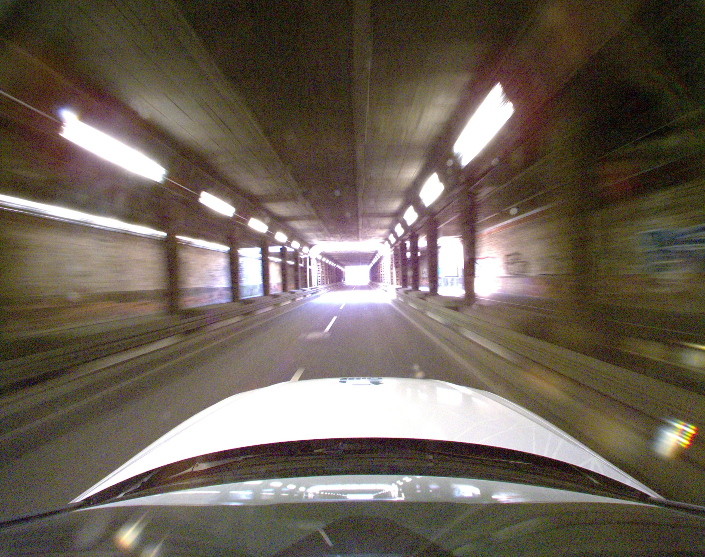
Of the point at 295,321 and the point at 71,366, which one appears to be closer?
the point at 71,366

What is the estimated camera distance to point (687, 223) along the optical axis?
7167mm

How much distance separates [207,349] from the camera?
636cm

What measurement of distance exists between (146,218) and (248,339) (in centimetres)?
929

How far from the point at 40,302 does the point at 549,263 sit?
20.3 meters

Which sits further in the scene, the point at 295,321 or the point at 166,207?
the point at 295,321

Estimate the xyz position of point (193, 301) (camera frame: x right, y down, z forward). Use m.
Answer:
(-10.66, 1.59, 17.18)

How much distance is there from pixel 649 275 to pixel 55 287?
65.3 ft

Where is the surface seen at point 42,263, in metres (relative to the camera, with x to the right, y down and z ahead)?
(-10.99, -0.47, 9.20)

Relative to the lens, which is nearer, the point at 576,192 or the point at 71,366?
the point at 576,192

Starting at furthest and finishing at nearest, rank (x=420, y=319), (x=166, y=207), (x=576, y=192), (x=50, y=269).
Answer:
1. (x=50, y=269)
2. (x=420, y=319)
3. (x=166, y=207)
4. (x=576, y=192)

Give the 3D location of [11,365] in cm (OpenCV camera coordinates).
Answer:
(-429, 108, 327)

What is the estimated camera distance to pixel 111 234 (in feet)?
38.8

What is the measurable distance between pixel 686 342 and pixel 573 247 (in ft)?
11.7

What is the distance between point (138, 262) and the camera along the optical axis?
1319 centimetres

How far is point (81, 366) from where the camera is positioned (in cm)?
414

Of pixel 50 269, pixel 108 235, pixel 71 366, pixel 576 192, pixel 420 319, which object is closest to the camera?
pixel 576 192

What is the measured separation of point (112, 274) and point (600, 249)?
644 inches

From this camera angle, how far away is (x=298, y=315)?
1200 centimetres

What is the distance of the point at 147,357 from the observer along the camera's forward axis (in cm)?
522

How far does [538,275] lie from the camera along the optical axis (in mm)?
13280

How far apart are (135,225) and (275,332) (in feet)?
35.5

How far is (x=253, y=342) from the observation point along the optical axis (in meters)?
6.81
